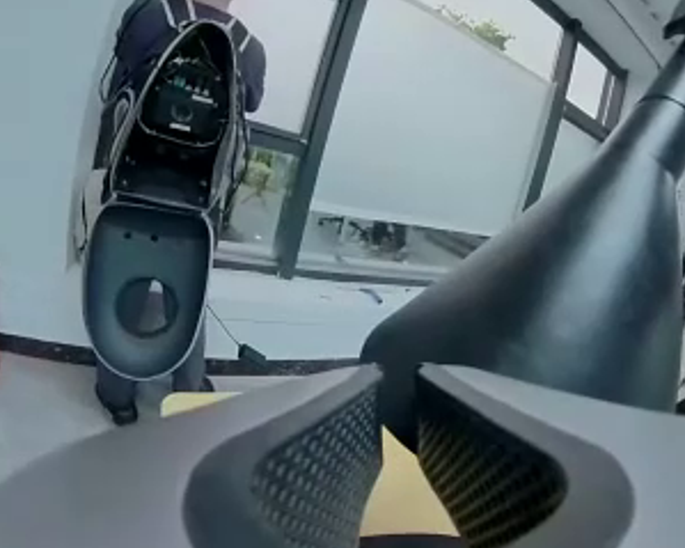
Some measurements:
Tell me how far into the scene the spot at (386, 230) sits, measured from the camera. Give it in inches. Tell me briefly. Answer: The range from the camera to the spot at (386, 230) is 81 in.
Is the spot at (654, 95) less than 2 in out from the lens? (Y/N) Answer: N
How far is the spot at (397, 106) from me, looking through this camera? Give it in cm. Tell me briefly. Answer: The distance between the lens and the spot at (397, 106) is 171 cm.
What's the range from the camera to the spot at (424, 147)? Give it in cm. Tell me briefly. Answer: The spot at (424, 147) has a depth from the camera of 188 cm.
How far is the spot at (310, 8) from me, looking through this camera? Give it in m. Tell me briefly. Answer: The spot at (310, 8) lies at roughly 1.33 m from the camera.
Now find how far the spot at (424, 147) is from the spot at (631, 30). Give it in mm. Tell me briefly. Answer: The distance of the spot at (631, 30) from the spot at (424, 147) is about 2039 mm.
